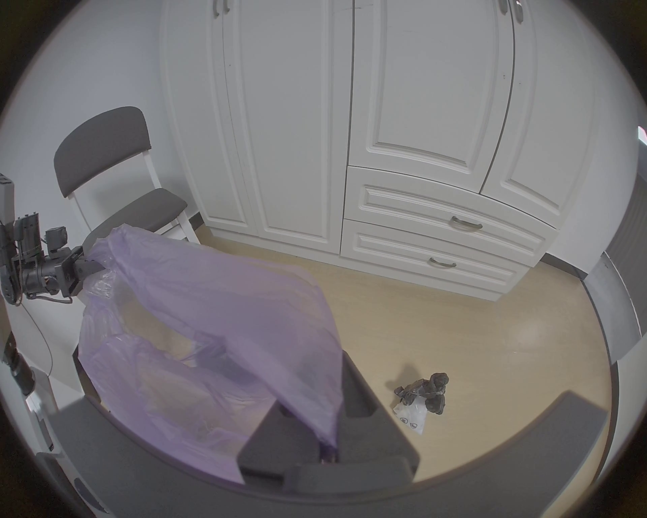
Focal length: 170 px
Quick one: depth of the spot at pixel column 305, row 160? Report lengths in millimetres.
498 mm.
Quick one: depth of the spot at pixel column 188, row 167? Report lengths in millimetres.
639 mm.
Quick one: depth of the spot at pixel column 398, row 366? Report lengths in millimetres.
483 mm.
Quick one: depth of the spot at pixel column 459, row 382? Report lengths in millimetres.
416 mm.
